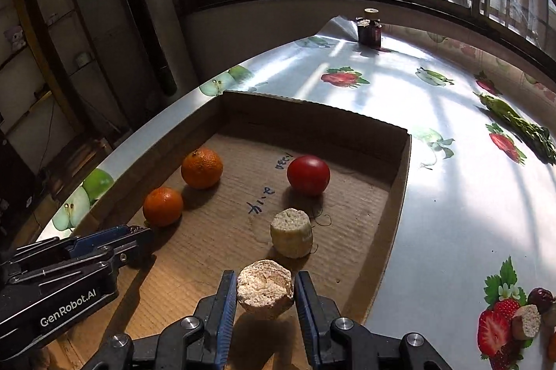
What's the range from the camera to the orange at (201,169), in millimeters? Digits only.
184
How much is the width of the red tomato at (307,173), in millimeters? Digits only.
31
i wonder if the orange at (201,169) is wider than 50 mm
no
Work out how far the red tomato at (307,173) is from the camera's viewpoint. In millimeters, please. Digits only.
165
